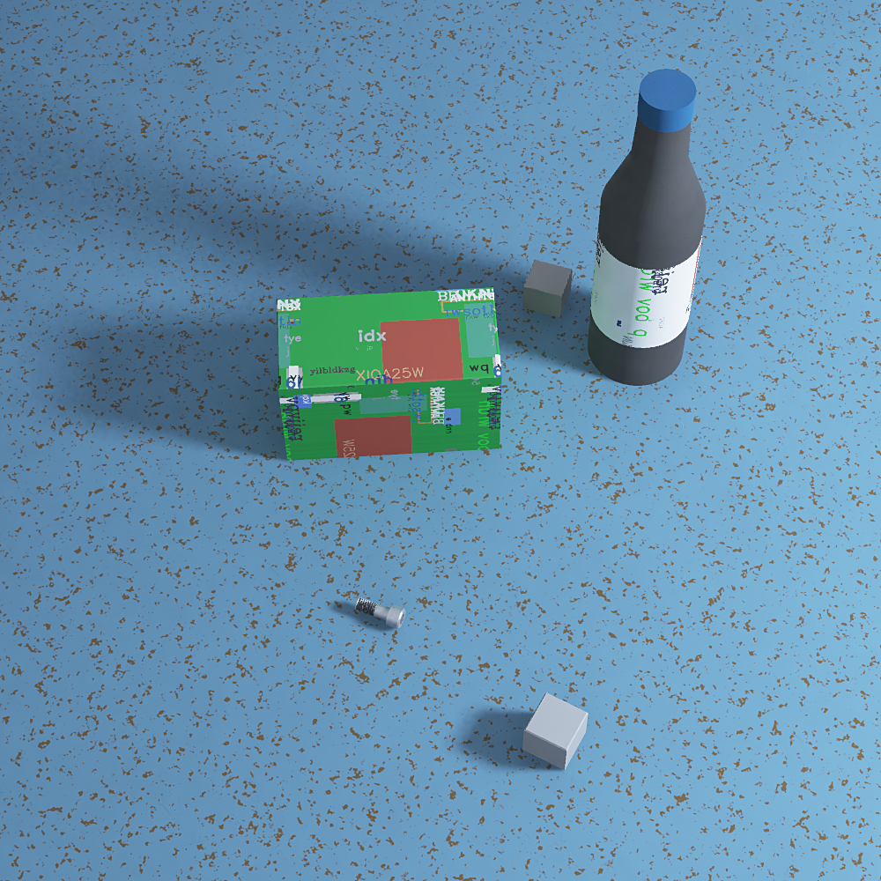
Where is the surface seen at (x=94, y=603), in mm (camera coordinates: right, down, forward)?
(-199, 94, 1157)

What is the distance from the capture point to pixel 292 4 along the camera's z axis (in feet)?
4.67

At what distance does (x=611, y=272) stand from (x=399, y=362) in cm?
13.3

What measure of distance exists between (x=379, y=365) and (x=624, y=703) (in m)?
0.24

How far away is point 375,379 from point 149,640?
197 mm

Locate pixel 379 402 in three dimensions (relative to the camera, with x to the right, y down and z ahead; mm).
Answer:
(-36, -22, 1163)

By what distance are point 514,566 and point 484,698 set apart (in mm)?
86

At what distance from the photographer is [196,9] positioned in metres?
1.42

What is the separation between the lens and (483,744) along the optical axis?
3.630 feet

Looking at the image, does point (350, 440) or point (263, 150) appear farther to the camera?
point (263, 150)

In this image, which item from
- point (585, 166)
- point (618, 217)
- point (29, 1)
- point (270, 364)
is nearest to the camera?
point (618, 217)

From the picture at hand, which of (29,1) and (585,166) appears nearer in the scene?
(585,166)

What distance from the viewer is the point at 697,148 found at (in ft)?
4.41

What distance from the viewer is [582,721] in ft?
3.56

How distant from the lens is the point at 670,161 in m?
1.09

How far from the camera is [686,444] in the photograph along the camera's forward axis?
121.5 cm

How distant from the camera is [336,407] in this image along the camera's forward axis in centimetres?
116.5
